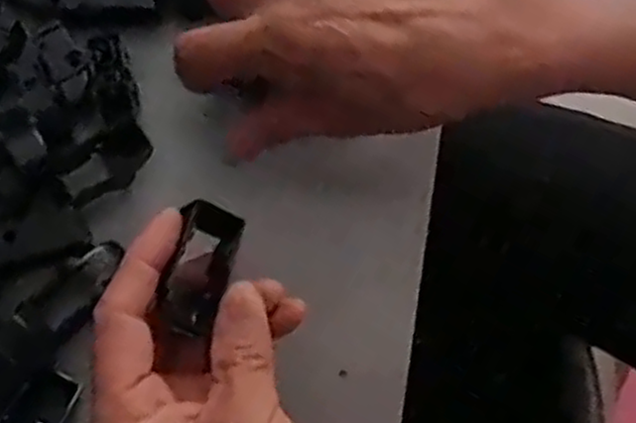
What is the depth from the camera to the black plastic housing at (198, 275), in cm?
28.1
